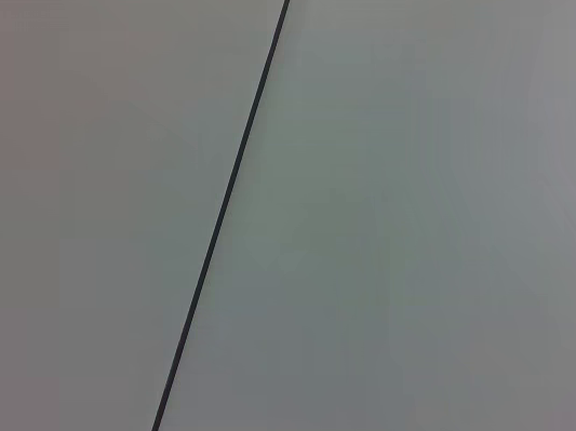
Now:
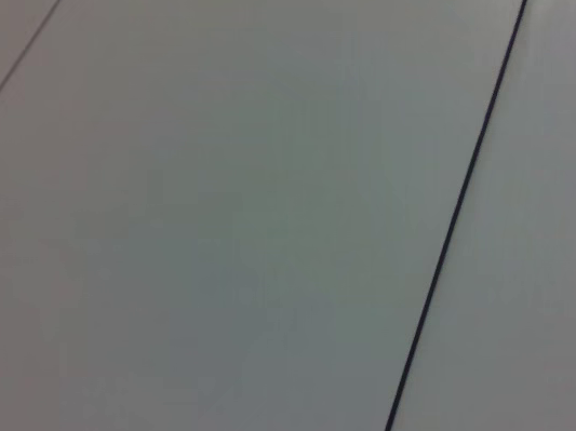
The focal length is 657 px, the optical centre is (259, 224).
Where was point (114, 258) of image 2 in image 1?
out of view
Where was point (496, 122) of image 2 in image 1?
[282, 50]
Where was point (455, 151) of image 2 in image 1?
[244, 79]
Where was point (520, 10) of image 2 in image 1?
out of view
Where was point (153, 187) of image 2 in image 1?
out of view
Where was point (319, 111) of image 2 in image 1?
[104, 39]
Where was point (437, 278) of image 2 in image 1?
[227, 204]
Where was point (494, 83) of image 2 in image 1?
[280, 11]
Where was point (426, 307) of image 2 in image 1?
[217, 233]
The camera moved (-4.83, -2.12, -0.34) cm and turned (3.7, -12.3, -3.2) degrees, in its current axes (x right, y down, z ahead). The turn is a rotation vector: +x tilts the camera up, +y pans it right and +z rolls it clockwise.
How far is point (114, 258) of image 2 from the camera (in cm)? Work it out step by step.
Match in image 1: out of view, so can't triangulate
Depth by eye: about 48.9 cm
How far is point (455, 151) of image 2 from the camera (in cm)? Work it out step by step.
Match in image 1: (244, 79)
Lens distortion: small
Without the rotation = (244, 79) rotated by (-3.7, 12.3, 3.2) degrees = (393, 124)
Parallax in x = 393 - 455 = -62 px
Pixels from centre = 393 - 259 = 134 px
Depth = (focal length * move right - pixels from centre * move ahead) / parallax = (657 * (-4.83) - 134 * (-0.34)) / (-62) = (-3173.31 - (-45.56)) / (-62) = -3127.75 / (-62) = 50.4 cm
